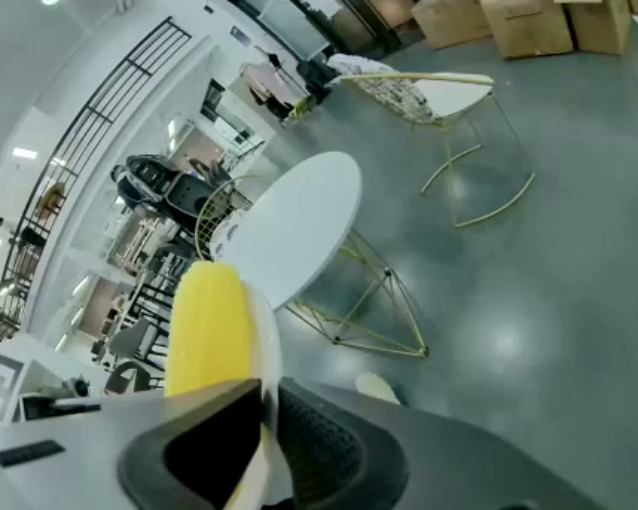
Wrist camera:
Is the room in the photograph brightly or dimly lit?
Brightly lit
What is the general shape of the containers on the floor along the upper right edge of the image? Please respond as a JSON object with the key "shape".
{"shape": "box-shaped"}
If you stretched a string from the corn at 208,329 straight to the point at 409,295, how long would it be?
0.946 metres
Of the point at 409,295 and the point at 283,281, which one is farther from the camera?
the point at 409,295
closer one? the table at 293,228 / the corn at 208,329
the corn
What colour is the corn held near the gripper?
Yellow
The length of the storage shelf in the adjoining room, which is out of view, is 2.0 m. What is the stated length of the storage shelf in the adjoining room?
2.0 m
